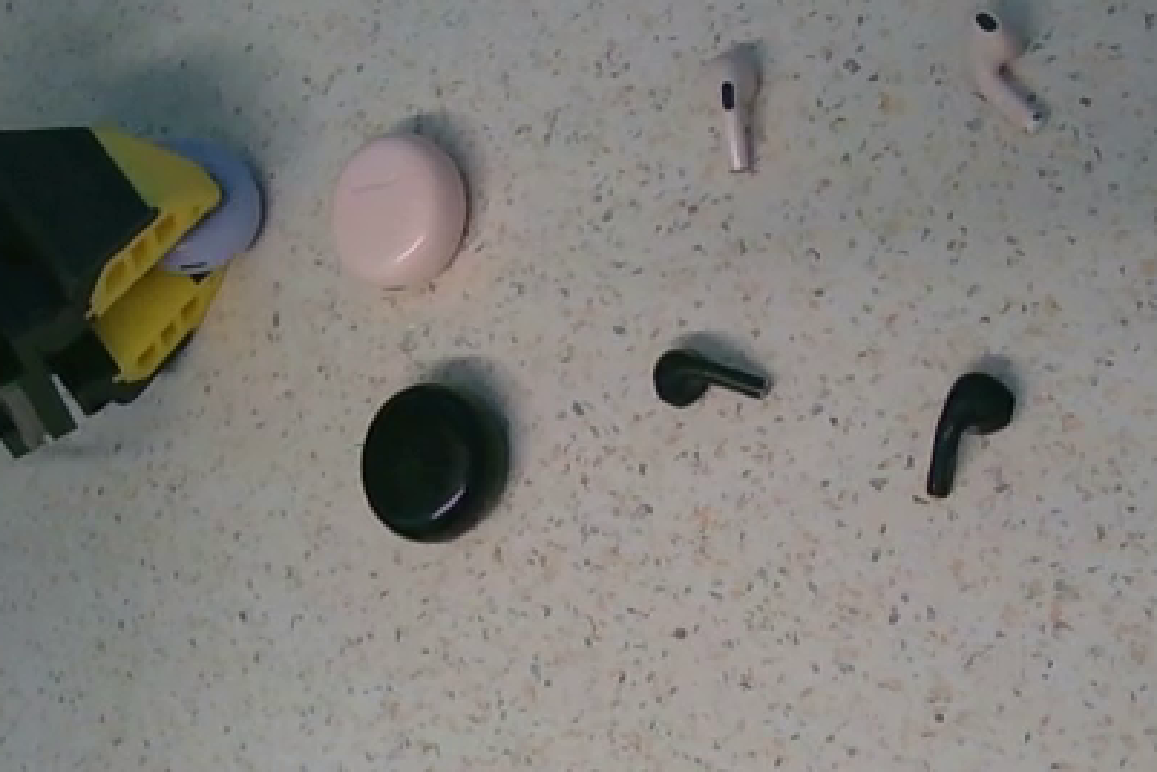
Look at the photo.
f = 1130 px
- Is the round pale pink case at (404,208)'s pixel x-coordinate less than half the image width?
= yes
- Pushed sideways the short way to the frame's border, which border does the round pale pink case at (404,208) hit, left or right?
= left
